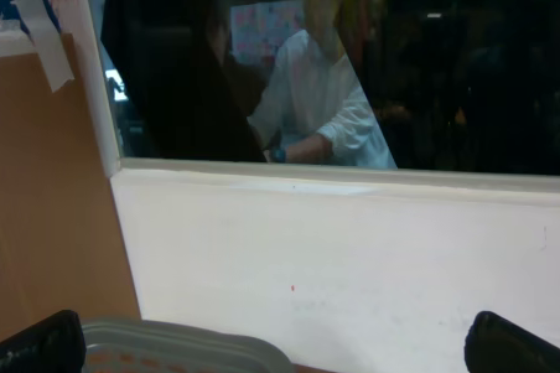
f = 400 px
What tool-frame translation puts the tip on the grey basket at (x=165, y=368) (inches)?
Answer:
Left: 4.8 in, down: 12.2 in and forward: 9.8 in
